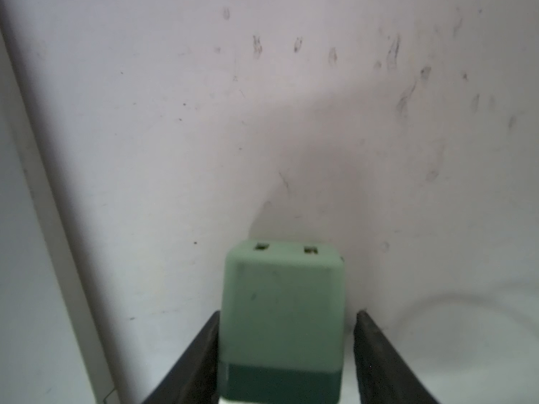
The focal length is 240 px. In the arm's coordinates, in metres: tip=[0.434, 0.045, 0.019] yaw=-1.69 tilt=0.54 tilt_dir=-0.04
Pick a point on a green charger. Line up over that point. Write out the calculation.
Green charger: at (293, 371)
Spot straight below the gripper: (288, 324)
Gap right in the picture ≈ 0.002 m
Gap up in the picture ≈ 0.000 m
Picture right, in the arm's axes = (cos(yaw), sin(yaw)) = (cos(-1.69), sin(-1.69)) = (-0.119, -0.993)
Picture up, in the arm's axes = (-sin(yaw), cos(yaw)) = (0.993, -0.119)
Move = gap right × picture right + gap up × picture up = 0.002 × (-0.119, -0.993) + 0.000 × (0.993, -0.119) = (0.000, -0.002) m
Target = tip + move = (0.434, 0.045) + (0.000, -0.002) = (0.434, 0.043) m
Length of the move = √(0.000² + (-0.002)²) = 0.002 m
Lined up already (within 0.02 m)? 0.002 < 0.02, so yes
